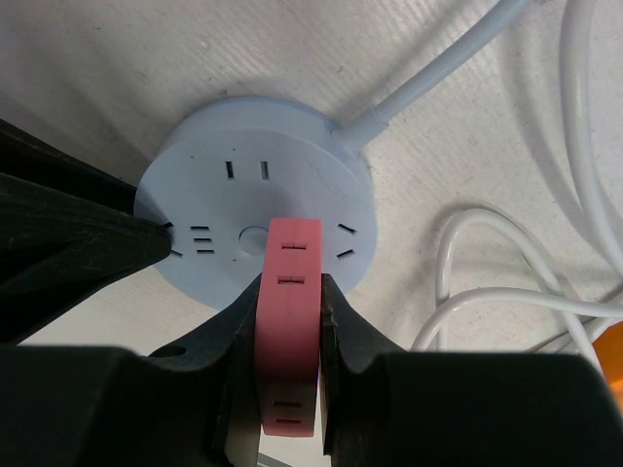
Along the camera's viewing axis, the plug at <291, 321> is 9.5cm out.
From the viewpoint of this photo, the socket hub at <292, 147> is 13.2cm away.
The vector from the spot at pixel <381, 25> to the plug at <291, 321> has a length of 10.6cm.
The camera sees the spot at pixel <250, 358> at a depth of 8.0cm.
